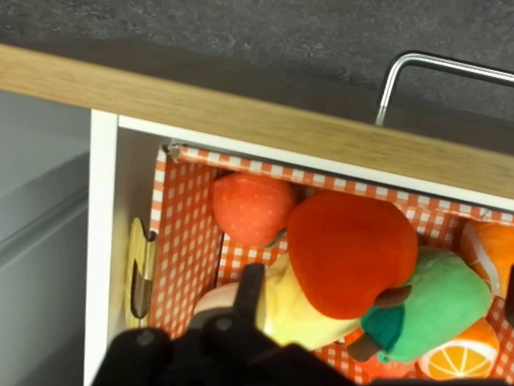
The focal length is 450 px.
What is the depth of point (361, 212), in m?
0.254
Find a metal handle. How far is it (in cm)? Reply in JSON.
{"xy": [446, 65], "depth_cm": 24.0}
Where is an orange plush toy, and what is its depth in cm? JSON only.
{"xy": [253, 199], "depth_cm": 27.2}
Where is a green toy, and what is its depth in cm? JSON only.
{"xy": [414, 322], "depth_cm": 27.6}
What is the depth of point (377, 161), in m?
0.195
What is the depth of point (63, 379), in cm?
53.3
